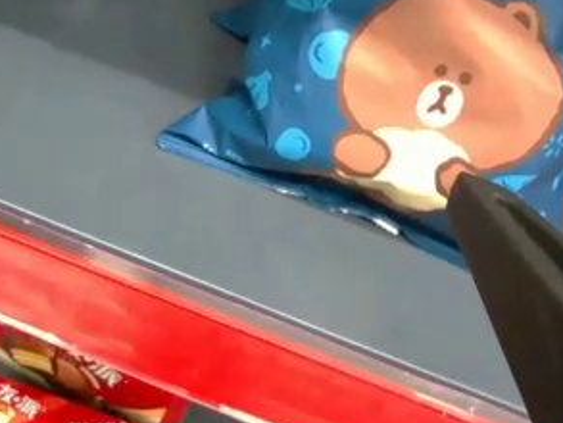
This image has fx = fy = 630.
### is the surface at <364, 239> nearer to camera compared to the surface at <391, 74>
no

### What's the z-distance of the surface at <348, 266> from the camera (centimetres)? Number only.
29.2

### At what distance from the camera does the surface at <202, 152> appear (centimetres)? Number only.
30.4

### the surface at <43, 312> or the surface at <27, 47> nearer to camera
surface at <43, 312>

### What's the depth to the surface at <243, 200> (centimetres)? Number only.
29.7

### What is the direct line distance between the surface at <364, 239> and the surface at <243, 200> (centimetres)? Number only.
6.1

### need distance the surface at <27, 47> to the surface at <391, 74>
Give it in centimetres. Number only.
18.7

